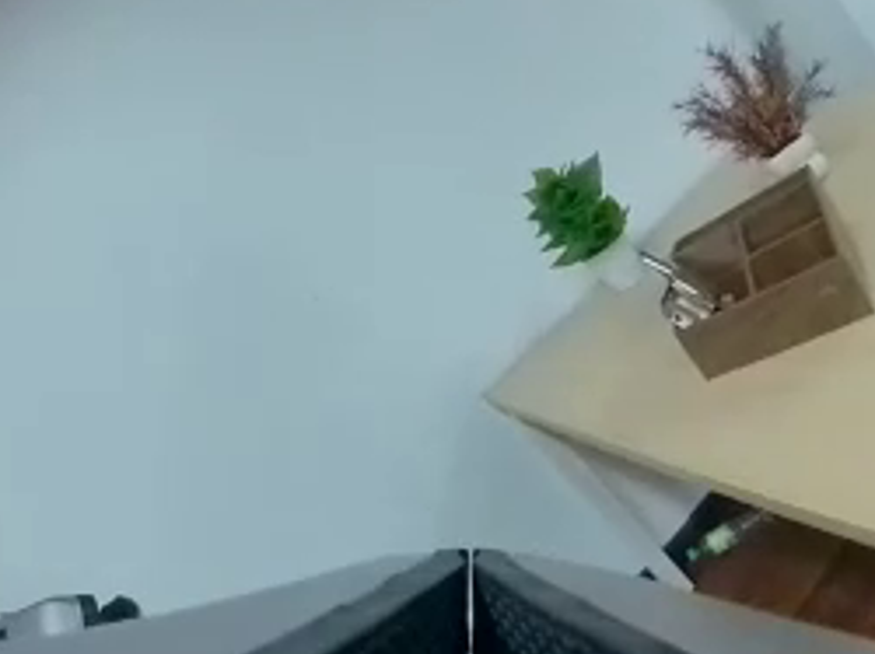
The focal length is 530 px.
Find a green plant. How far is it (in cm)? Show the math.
Position in the image: (579, 211)
Endpoints: (556, 165), (596, 258)
Size in the image = sqrt((596 - 556)^2 + (258 - 165)^2) = 101 px
Physical size ≈ 19.4 cm
Distance = focal length * physical size / size in the image = 530 * 19.4 / 101 = 101.8 cm
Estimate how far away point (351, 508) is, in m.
1.062
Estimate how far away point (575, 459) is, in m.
1.194
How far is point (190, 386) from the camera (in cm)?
99.0
